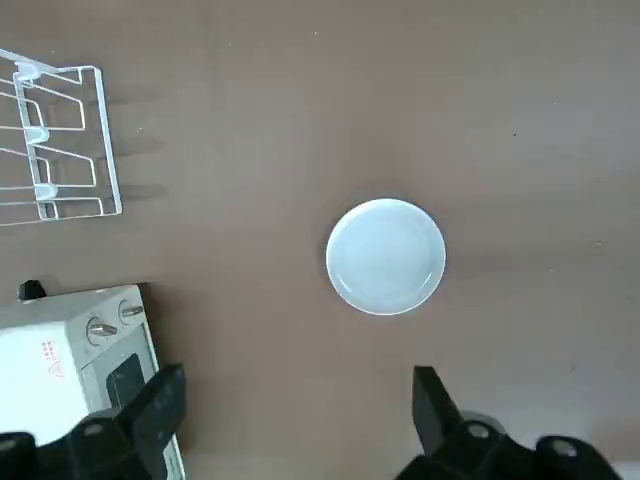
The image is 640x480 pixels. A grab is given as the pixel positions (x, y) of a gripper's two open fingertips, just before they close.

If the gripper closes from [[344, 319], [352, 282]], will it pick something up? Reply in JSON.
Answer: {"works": false, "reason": "finger_hits_object"}

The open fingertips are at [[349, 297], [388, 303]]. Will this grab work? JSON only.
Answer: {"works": false, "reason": "too_narrow"}

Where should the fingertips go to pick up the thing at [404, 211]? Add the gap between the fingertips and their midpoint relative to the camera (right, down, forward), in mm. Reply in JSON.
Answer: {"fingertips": [[398, 260], [429, 212]], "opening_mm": 90, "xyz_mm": [144, -14, 611]}

